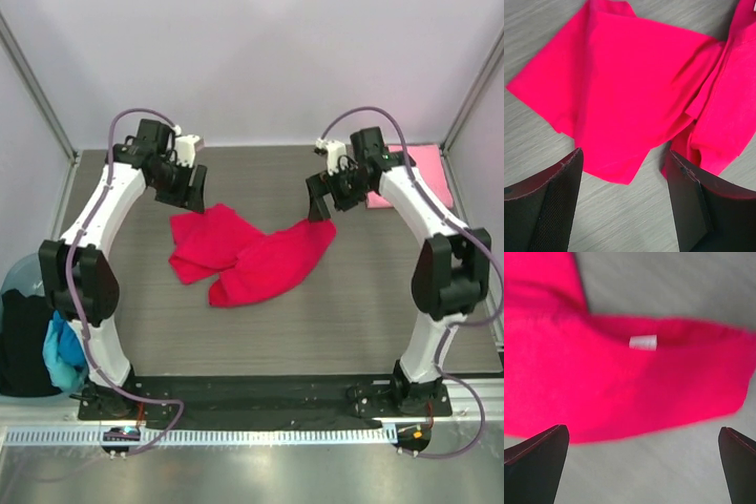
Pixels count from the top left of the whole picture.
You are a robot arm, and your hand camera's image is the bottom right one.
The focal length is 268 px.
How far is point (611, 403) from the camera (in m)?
0.258
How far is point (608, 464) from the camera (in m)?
0.309
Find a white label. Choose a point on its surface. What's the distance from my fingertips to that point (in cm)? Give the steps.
Where the fingertips would meet: pixel (641, 432), depth ≈ 14.9 cm
White label: pixel (643, 342), depth ≈ 24.1 cm
Forward = object depth - fingertip depth = 24.1 - 14.9 = 9.2 cm
Right of the fingertips ≈ 0.0 cm
Down from the fingertips ≈ -7.0 cm
Straight-line distance = √(forward² + right² + down²) = √(9.2² + 0.0² + (-7.0)²) = 11.6 cm
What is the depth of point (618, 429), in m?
0.275
